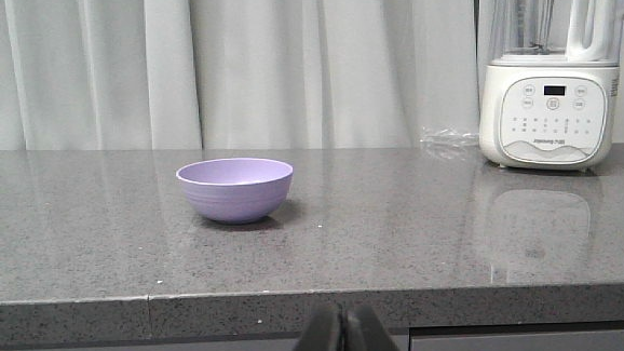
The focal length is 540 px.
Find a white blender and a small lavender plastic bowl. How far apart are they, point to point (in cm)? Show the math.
White blender: pixel (553, 70), depth: about 81.1 cm
Small lavender plastic bowl: pixel (235, 190), depth: about 57.4 cm
Difference across the image: about 46.9 cm
Depth difference = 81.1 - 57.4 = 23.7 cm
Distance = sqrt(difference across the image^2 + depth difference^2) = sqrt(46.9^2 + 23.7^2) = 52.5 cm
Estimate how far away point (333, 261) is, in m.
0.52
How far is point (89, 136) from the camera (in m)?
1.04
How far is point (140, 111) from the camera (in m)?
1.03
